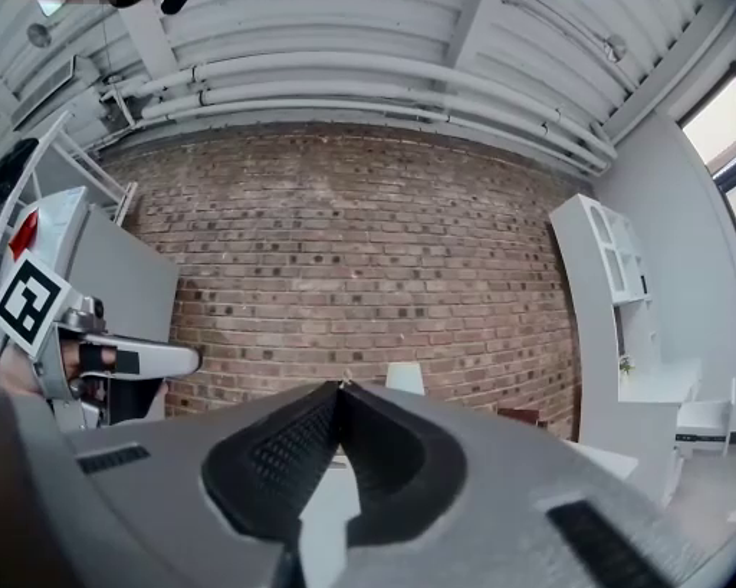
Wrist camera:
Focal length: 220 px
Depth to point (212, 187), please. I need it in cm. 91.5 cm, roughly.
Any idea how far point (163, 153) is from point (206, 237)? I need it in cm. Somewhere around 90.7 cm.
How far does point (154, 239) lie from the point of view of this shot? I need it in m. It's about 0.796 m away.
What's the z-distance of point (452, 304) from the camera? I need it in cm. Approximately 99.6 cm.
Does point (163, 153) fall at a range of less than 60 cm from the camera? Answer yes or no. no
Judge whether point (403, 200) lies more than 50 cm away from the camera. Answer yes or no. yes
